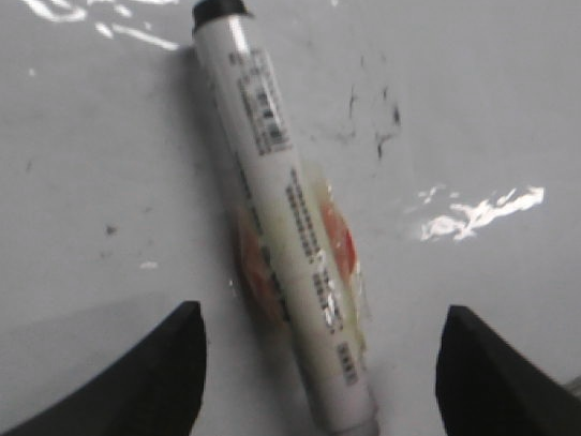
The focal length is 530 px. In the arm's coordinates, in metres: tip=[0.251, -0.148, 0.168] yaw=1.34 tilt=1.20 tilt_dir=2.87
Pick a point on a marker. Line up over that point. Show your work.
Marker: at (288, 238)
Going straight down, the gripper lands at: (316, 370)
Offset right in the picture ~ -0.011 m
Offset up in the picture ~ 0.020 m
Picture right, in the arm's axes = (cos(yaw), sin(yaw)) = (cos(1.34), sin(1.34)) = (0.229, 0.973)
Picture up, in the arm's axes = (-sin(yaw), cos(yaw)) = (-0.973, 0.229)
Move = offset right * picture right + offset up * picture up = -0.011 * (0.229, 0.973) + 0.020 * (-0.973, 0.229) = (-0.022, -0.006) m
Goal = tip + move = (0.251, -0.148) + (-0.022, -0.006) = (0.229, -0.154) m
Length of the move = sqrt((-0.022)**2 + (-0.006)**2) = 0.023 m
Lined up to begin with (within 0.02 m)? 0.023 >= 0.02, so no
